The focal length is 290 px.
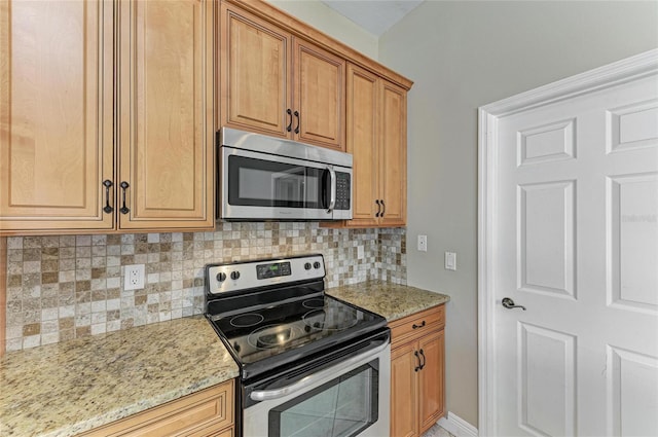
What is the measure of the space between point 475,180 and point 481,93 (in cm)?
54

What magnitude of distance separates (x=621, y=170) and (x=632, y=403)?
105 centimetres

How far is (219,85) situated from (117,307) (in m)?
1.14

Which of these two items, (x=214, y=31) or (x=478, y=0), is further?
(x=478, y=0)

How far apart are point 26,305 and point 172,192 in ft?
2.39

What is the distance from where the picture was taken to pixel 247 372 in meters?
1.04

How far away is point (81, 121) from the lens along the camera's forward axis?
1.02 metres

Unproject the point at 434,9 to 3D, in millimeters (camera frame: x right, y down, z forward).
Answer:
(742, -1469, 2021)

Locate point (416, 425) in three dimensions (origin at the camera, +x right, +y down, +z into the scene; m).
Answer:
(0.54, 1.27, 1.76)

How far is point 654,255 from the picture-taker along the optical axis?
124 cm

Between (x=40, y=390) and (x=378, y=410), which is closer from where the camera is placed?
(x=40, y=390)

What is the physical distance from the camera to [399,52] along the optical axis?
228cm

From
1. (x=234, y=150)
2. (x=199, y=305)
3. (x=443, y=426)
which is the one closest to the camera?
(x=234, y=150)

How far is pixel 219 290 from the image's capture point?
61.5 inches

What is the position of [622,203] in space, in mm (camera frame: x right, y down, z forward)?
(1339, -70, 1311)

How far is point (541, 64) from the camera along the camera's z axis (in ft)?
5.00

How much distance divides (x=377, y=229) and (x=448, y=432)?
148 centimetres

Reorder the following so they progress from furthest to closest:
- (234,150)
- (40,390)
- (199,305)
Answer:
(199,305) → (234,150) → (40,390)

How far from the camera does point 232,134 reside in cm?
130

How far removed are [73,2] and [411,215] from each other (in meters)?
2.05

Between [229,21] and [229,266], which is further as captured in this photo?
[229,266]

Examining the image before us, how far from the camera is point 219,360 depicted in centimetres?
107

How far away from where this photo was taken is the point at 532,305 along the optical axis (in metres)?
1.61
